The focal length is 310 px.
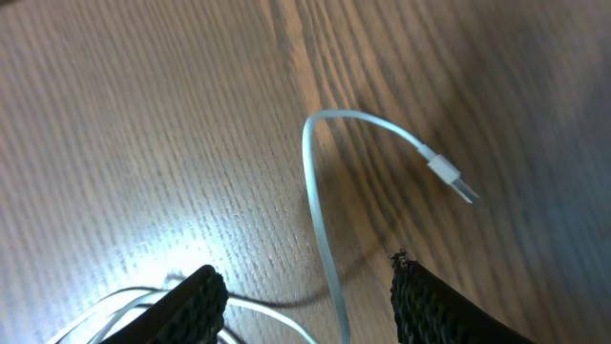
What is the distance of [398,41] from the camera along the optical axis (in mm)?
157

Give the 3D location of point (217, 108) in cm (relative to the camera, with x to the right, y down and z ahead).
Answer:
(-4.6, -3.3, 15.7)

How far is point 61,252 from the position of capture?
15.7cm

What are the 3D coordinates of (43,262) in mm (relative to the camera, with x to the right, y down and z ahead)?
(-136, 46, 157)

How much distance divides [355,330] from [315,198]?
6.9 cm

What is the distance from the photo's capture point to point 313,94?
157mm

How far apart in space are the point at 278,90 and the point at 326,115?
1.09 inches

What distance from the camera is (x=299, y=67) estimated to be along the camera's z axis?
0.516ft

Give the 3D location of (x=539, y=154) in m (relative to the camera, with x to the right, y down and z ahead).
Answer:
(0.117, -0.009, 0.155)

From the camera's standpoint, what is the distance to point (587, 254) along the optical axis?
15.4 cm

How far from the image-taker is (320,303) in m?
0.155

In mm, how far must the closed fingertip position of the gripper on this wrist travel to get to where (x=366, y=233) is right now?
67

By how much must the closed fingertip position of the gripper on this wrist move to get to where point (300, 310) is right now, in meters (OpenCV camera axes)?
(-0.003, 0.035, 0.060)

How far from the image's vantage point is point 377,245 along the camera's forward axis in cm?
15.5

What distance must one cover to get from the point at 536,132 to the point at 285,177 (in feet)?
0.422

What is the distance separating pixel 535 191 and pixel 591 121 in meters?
0.045

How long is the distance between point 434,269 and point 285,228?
7.7cm

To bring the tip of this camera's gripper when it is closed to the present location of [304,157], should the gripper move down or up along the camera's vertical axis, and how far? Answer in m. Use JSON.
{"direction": "up", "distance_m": 0.042}

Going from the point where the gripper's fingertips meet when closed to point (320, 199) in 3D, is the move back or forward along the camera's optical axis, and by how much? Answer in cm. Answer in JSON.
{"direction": "forward", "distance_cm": 6.1}

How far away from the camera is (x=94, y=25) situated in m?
0.159

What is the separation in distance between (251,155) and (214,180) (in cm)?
2.3

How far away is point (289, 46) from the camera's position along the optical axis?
157 mm
